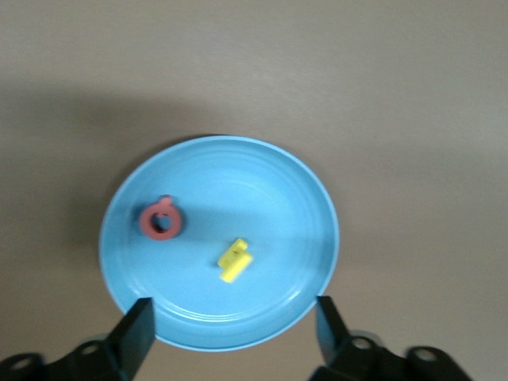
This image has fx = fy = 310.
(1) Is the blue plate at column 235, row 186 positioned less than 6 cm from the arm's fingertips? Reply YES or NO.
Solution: NO
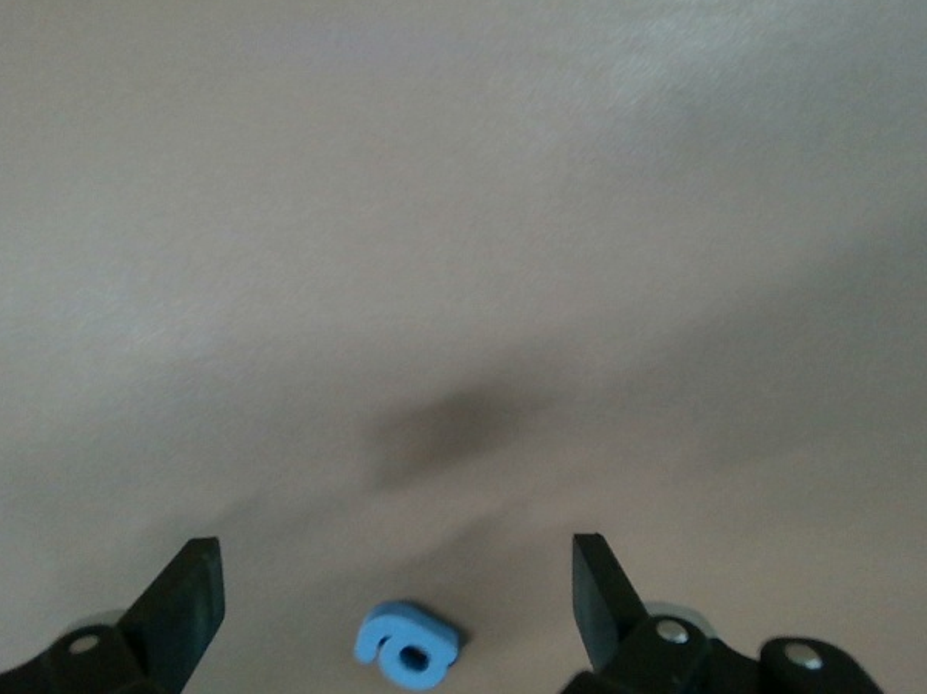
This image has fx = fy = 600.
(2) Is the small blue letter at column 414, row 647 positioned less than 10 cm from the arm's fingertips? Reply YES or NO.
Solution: YES
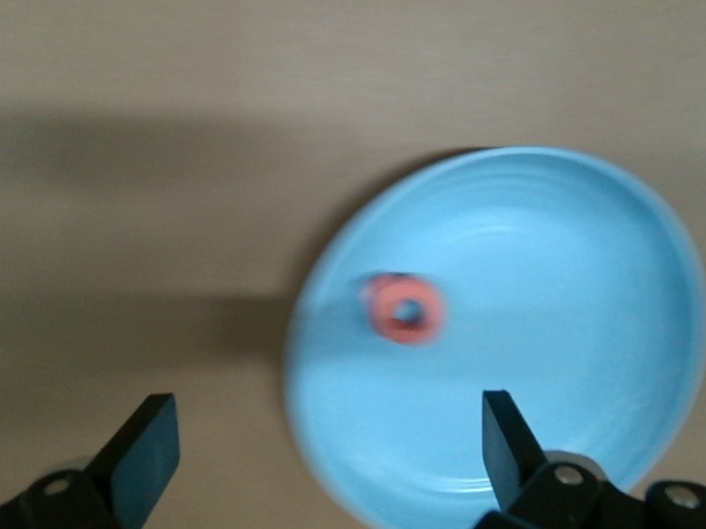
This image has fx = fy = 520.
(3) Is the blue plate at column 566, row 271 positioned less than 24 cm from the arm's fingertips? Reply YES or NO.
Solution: YES
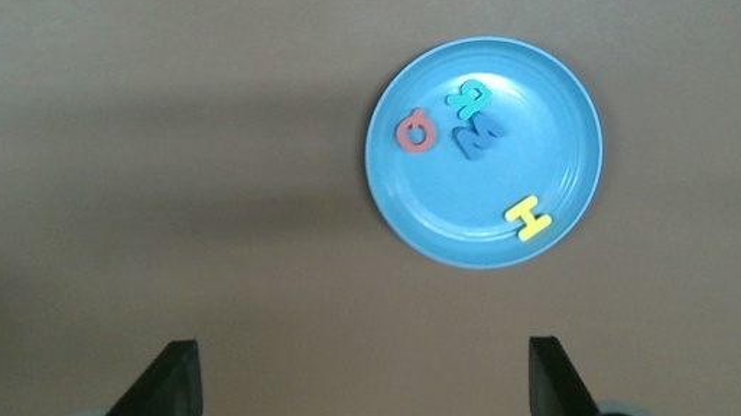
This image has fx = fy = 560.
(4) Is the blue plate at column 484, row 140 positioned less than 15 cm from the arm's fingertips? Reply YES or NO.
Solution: NO
